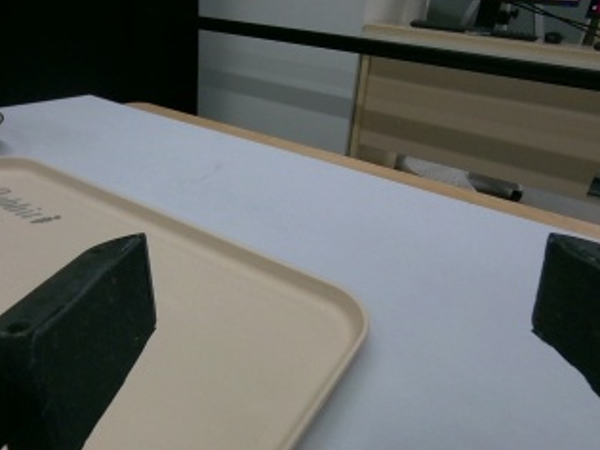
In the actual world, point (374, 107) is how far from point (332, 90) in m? 0.17 metres
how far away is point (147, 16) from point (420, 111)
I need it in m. Approximately 0.93 metres.
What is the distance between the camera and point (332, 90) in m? About 1.47 metres from the camera.
